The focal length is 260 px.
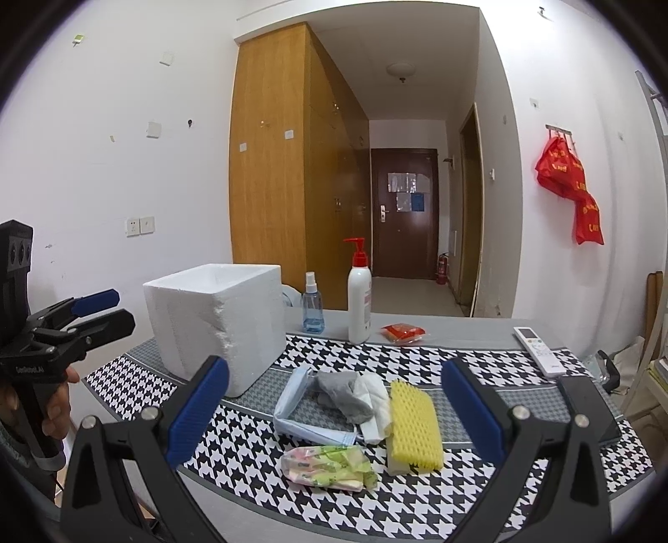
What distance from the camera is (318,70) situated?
1.460 m

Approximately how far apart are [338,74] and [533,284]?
2470mm

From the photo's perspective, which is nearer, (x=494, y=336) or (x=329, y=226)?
(x=494, y=336)

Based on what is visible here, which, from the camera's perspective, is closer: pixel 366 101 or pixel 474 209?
pixel 474 209

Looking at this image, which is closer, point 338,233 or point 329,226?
point 329,226

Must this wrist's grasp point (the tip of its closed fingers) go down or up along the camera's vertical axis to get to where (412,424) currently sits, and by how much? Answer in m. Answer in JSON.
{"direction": "down", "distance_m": 0.110}

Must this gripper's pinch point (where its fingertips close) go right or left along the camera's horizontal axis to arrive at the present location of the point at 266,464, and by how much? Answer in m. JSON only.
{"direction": "left", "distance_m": 0.074}

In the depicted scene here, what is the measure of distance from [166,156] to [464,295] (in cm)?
302.7

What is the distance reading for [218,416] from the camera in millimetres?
286

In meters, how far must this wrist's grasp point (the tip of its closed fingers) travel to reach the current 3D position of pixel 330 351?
0.347

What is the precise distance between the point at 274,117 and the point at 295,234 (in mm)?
826

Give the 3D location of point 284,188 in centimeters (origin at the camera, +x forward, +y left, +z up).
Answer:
(151.6, 31.2, 60.3)

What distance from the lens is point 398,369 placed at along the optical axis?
0.397m

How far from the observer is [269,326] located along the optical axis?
0.404m

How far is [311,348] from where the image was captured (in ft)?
1.570

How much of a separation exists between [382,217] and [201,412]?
395.7 cm

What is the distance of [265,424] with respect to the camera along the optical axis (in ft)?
0.918

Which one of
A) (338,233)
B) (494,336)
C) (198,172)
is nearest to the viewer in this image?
(494,336)

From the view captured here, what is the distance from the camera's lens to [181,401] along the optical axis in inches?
2.81

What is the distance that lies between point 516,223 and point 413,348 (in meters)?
1.203

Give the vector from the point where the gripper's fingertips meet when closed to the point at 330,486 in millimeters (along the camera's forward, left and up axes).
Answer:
(55, 5, -152)

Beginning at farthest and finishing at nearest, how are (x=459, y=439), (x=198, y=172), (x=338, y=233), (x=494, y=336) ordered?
(x=338, y=233) → (x=198, y=172) → (x=494, y=336) → (x=459, y=439)

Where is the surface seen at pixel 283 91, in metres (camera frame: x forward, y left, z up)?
(1.330, 0.340, 1.291)

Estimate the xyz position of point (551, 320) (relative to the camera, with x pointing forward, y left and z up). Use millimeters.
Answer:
(1106, -1292, -216)

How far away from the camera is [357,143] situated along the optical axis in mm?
2771

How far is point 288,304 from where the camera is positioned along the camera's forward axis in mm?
1517

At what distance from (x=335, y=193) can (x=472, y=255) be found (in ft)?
5.411
